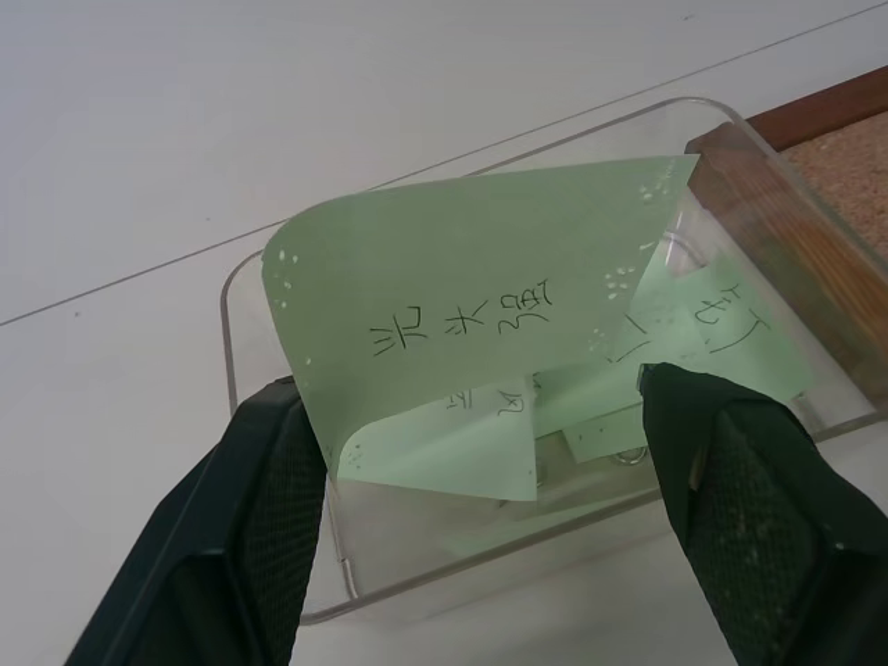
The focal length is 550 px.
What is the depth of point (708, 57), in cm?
24.5
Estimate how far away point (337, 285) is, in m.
0.078
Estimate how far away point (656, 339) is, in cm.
16.0
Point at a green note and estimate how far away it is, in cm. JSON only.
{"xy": [411, 294], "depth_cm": 8.3}
